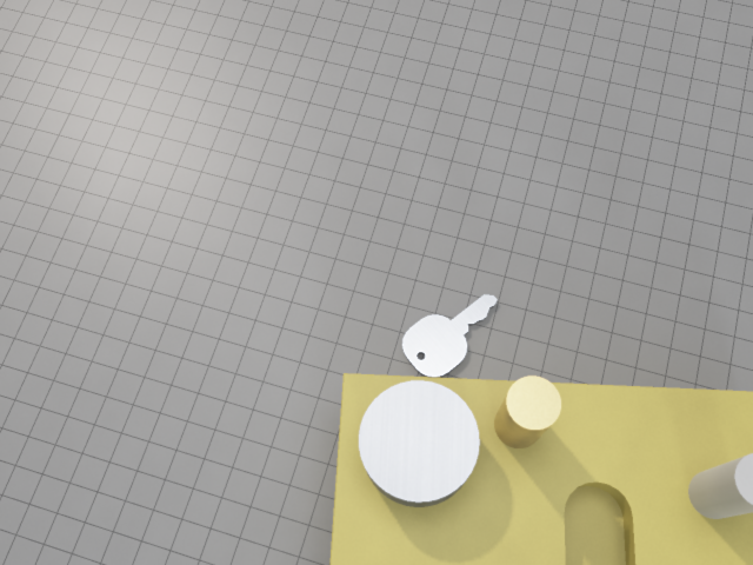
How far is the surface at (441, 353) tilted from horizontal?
0°

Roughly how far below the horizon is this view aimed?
69°

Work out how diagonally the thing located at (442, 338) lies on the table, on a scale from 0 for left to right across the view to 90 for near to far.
38°

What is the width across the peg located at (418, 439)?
0.043 metres

